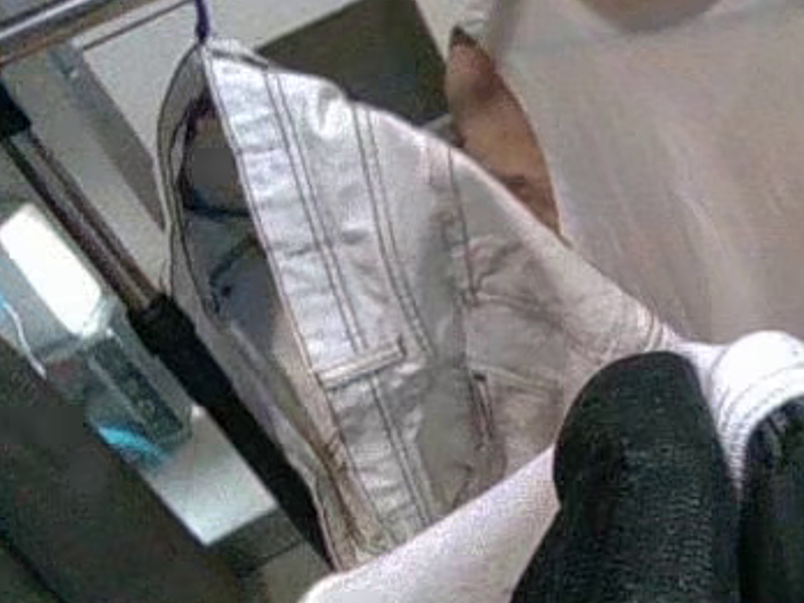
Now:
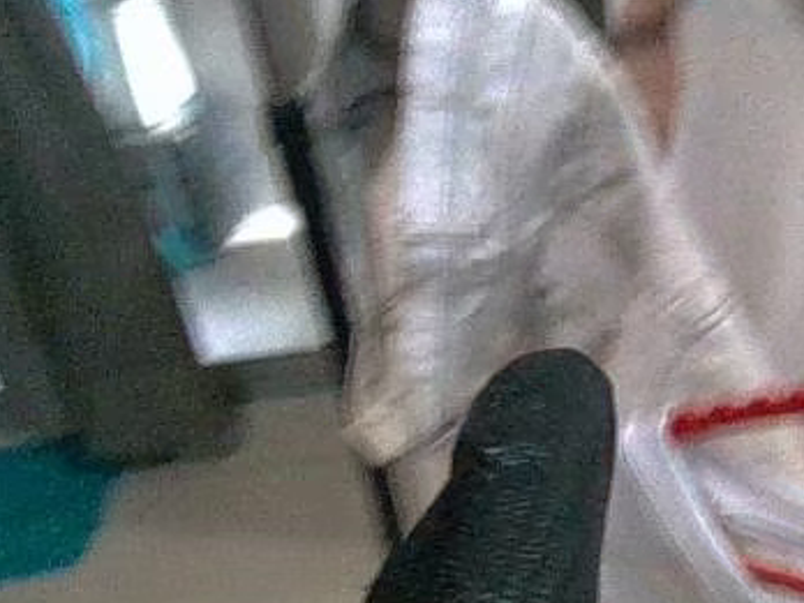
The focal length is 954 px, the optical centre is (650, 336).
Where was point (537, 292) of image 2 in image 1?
[476, 378]
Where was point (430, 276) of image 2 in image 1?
[368, 409]
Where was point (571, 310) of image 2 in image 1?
[516, 381]
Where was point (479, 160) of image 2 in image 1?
[370, 281]
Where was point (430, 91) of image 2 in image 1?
[294, 236]
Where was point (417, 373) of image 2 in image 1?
[390, 504]
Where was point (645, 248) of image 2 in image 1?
[562, 300]
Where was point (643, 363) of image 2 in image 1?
hidden
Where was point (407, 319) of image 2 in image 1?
[361, 458]
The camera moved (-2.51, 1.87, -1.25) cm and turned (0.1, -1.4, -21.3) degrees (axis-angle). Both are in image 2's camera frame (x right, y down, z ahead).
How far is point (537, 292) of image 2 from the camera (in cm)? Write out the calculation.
Match in image 1: (476, 378)
Lens distortion: small
Without the rotation = (476, 378) rotated by (-0.1, 1.4, 21.3) degrees = (496, 318)
Disparity in x = 496 − 537 = -41 px
Pixels from centre = 496 − 650 = -154 px
Depth = (focal length × move right − pixels from centre × move ahead) / disparity = (954 × (-2.51) − (-154) × (-1.25)) / (-41) = (-2394.54 − 192.5) / (-41) = -2587.04 / (-41) = 63.1 cm
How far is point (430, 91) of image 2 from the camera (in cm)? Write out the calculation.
Match in image 1: (294, 236)
Lens distortion: small
Without the rotation = (294, 236) rotated by (-0.1, 1.4, 21.3) degrees = (379, 121)
Disparity in x = 379 − 430 = -51 px
Pixels from centre = 379 − 650 = -271 px
Depth = (focal length × move right − pixels from centre × move ahead) / disparity = (954 × (-2.51) − (-271) × (-1.25)) / (-51) = (-2394.54 − 338.75) / (-51) = -2733.29 / (-51) = 53.6 cm
